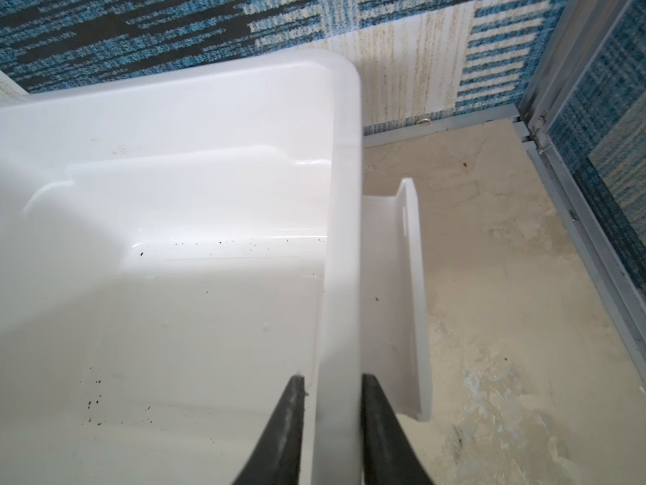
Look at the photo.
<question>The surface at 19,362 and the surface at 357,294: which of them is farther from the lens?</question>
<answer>The surface at 19,362</answer>
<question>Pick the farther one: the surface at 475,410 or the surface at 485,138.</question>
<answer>The surface at 485,138</answer>
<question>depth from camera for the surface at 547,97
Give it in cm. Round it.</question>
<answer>30 cm</answer>
